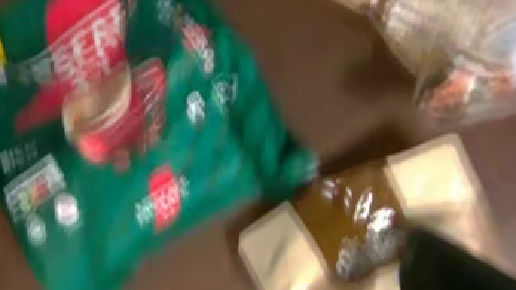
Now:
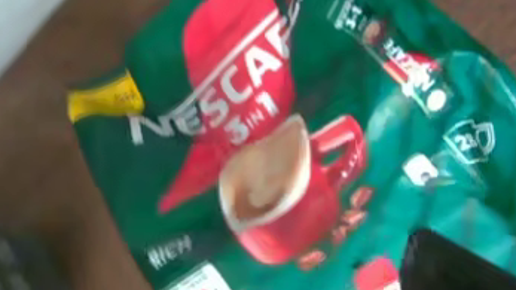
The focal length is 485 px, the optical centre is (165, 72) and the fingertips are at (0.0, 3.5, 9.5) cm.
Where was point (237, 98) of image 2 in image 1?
[82, 55]
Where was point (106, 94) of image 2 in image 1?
out of view
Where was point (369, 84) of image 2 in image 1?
[172, 49]
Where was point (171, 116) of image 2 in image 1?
[27, 62]
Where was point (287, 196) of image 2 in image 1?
[112, 113]
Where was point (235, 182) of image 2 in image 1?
[76, 107]
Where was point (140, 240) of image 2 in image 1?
out of view
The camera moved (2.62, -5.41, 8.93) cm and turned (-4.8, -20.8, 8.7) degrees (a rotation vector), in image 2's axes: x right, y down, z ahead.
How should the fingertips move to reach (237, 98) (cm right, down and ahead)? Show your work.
Same point in image 1: (82, 55)
Lens distortion: small
Without the rotation = (82, 55) rotated by (4.8, 20.8, -8.7) degrees = (255, 13)
Disparity in y = 13 - 98 = -85 px
Pixels from centre = 13 - 72 = -59 px
Depth = (focal length * move down - pixels from centre * move ahead) / disparity = (485 * (-5.41) - (-59) * 8.93) / (-85) = (-2623.85 - (-526.87)) / (-85) = -2096.98 / (-85) = 24.7 cm
Right of the camera = (x - centre x) * depth / focal length = (237 - 165) * 24.7 / 485 = 3.7 cm
Down from the camera = (y - centre y) * depth / focal length = (98 - 72) * 24.7 / 485 = 1.3 cm
Offset = (right, down, depth) - fingertips = (3.7, 1.3, 24.7) - (0.0, 3.5, 9.5) = (3.7, -2.2, 15.2) cm
Would closing now pinch that exact spot? no
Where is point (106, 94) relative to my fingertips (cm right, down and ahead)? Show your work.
Same point in image 1: out of view, so can't triangulate
Depth by eye ~ 30.7 cm
Right of the camera = (x - centre x) * depth / focal length = (106 - 165) * 30.7 / 485 = -3.7 cm
Down from the camera = (y - centre y) * depth / focal length = (94 - 72) * 30.7 / 485 = 1.4 cm
Offset = (right, down, depth) - fingertips = (-3.7, 1.4, 30.7) - (0.0, 3.5, 9.5) = (-3.7, -2.1, 21.2) cm
Would closing now pinch that exact spot? no
